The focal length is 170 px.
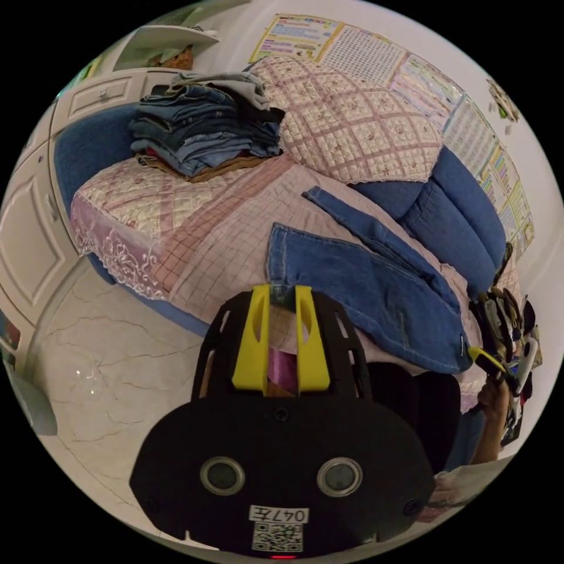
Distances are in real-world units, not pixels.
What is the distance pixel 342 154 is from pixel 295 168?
1.444ft

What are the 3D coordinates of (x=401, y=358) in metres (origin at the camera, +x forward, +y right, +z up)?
(0.497, 0.433, -0.257)

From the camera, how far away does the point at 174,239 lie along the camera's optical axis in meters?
0.452

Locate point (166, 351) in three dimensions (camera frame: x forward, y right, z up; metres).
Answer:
(1.183, -1.054, -0.554)

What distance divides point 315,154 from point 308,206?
80.8 cm

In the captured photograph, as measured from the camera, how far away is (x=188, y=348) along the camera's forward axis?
1261mm

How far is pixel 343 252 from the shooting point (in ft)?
2.120

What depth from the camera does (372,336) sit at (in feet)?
1.615

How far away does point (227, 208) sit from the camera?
1.926ft

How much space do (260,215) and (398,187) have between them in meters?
1.418

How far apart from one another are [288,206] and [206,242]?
45.2 centimetres

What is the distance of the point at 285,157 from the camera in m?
1.158

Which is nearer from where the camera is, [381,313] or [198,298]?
[198,298]

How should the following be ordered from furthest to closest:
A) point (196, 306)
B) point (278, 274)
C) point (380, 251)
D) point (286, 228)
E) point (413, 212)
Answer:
1. point (413, 212)
2. point (380, 251)
3. point (286, 228)
4. point (278, 274)
5. point (196, 306)

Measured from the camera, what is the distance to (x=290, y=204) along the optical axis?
2.486ft

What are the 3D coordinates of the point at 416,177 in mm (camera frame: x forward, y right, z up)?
(1031, 1214, 1037)

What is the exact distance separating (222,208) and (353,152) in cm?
125.7

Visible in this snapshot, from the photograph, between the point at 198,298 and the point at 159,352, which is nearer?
the point at 198,298

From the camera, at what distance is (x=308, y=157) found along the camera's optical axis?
1181 mm

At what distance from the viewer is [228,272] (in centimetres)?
45.2

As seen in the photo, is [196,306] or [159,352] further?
[159,352]

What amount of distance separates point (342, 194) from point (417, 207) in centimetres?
92.8

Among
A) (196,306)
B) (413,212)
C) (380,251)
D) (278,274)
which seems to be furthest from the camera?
(413,212)
